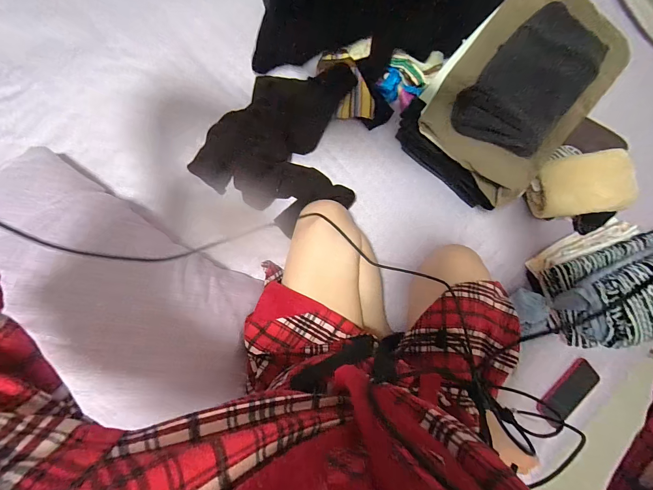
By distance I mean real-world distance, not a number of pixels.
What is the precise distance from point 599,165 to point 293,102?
0.619m

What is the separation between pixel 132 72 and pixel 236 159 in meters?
0.294

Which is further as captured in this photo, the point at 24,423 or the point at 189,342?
the point at 189,342

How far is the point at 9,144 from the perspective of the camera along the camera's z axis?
2.046 feet

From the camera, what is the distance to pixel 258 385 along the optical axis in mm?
555

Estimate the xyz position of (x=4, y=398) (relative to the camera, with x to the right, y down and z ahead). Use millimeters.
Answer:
(-219, 104, 213)

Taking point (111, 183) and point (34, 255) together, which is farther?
point (111, 183)

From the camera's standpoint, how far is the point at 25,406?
0.222 metres

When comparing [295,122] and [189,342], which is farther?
[295,122]

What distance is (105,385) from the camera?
407mm

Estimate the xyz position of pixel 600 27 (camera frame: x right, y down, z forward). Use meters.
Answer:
(0.445, -0.353, 0.511)

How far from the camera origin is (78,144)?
0.641 metres

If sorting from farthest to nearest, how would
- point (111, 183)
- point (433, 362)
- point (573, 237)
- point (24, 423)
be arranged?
point (573, 237) > point (111, 183) > point (433, 362) > point (24, 423)

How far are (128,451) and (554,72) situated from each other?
2.268 ft

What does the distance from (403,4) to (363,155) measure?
0.299m

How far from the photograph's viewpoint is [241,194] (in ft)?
2.165

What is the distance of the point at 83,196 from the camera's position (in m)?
0.539

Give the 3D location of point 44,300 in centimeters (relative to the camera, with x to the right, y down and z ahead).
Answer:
(-36.6, 7.1, 40.8)

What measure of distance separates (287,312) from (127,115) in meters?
0.522

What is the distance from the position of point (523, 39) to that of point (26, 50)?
0.955 m

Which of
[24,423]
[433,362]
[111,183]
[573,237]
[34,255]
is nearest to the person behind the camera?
[24,423]

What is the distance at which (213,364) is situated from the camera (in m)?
0.493

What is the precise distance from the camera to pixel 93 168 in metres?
0.642
